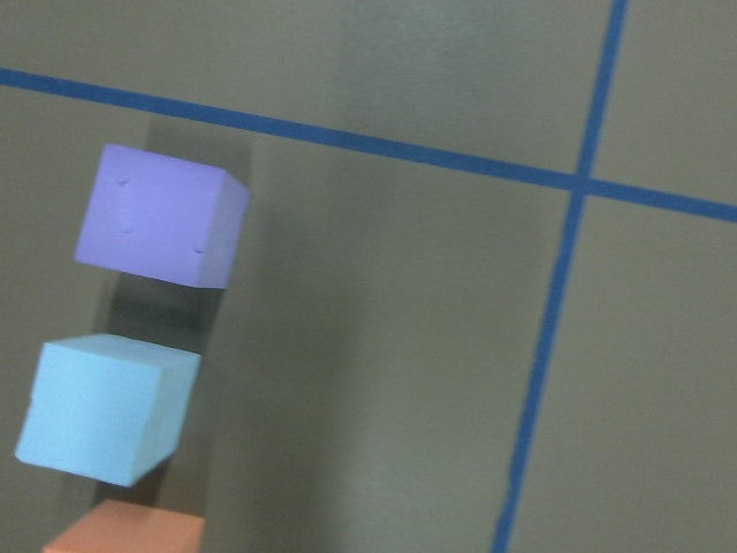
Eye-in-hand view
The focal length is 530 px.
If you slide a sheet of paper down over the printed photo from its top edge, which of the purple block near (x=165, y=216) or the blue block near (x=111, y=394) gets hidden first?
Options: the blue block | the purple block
the purple block
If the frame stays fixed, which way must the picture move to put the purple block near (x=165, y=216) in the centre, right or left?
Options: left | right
right
